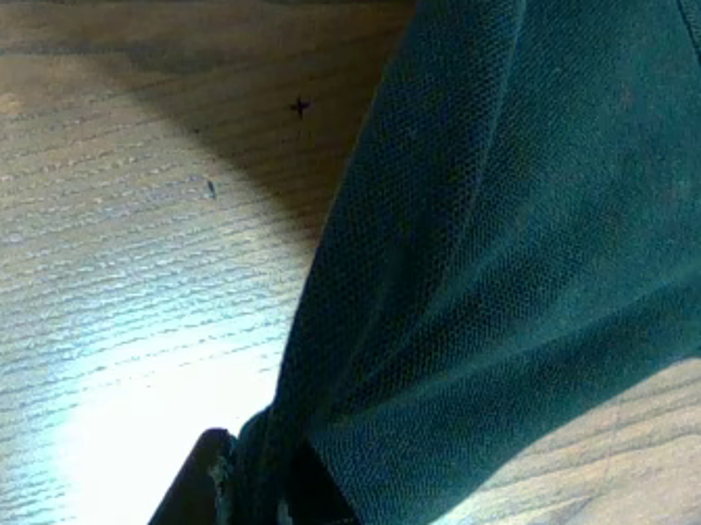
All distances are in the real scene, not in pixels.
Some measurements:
Input: What's the as-the-crow-flies distance from pixel (339, 84) to pixel (541, 92)?
Output: ~6.5cm.
Input: Estimate how far from the lens pixel (649, 184) is.
Output: ~24.5cm.
Input: Are the camera and pixel (541, 92) separated by more than 16cm? True or false?
Output: True.
